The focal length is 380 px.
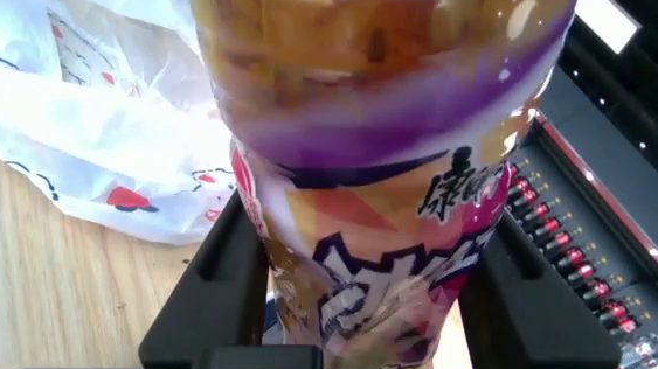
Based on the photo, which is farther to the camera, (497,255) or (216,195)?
(216,195)

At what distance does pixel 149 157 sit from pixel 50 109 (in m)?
0.05

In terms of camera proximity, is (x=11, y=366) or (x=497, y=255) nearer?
(x=497, y=255)

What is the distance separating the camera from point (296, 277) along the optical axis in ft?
0.27

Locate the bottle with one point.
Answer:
[389, 145]

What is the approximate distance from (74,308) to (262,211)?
15.7 cm

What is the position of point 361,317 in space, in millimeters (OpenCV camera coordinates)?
(7, 29, 83)

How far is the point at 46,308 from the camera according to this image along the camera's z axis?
169 mm

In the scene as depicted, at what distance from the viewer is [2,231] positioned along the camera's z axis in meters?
0.17

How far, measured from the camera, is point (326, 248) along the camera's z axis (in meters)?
0.07

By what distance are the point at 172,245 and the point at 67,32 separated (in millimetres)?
191

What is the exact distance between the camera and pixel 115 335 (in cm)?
18.9

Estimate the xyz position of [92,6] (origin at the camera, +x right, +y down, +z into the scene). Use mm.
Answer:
(-199, -150, 317)

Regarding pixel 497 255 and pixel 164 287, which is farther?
pixel 164 287

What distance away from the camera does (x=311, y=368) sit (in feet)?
0.20

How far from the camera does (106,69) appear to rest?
1.028 feet

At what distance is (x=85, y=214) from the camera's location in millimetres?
203

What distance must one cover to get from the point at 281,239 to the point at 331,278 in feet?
0.04
